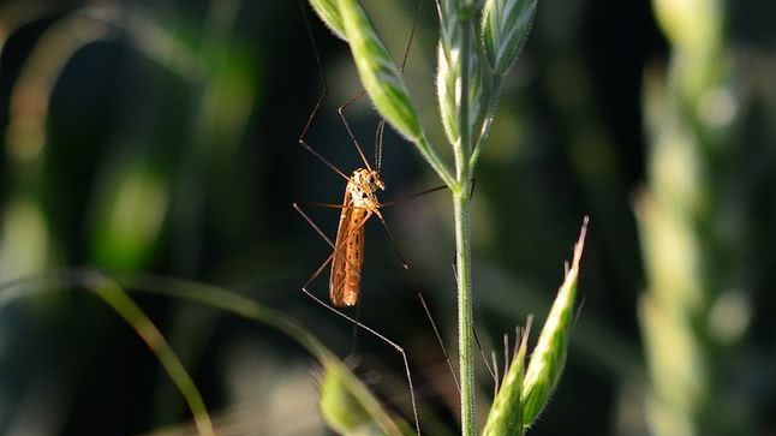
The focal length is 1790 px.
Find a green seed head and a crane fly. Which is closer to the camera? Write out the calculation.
Green seed head: at (553, 342), depth ≈ 16.6 cm
Crane fly: at (353, 236), depth ≈ 21.1 cm
Compare the depths: 16.6 < 21.1
Closer: green seed head
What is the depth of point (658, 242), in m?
0.284
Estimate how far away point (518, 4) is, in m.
0.167
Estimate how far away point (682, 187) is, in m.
0.279
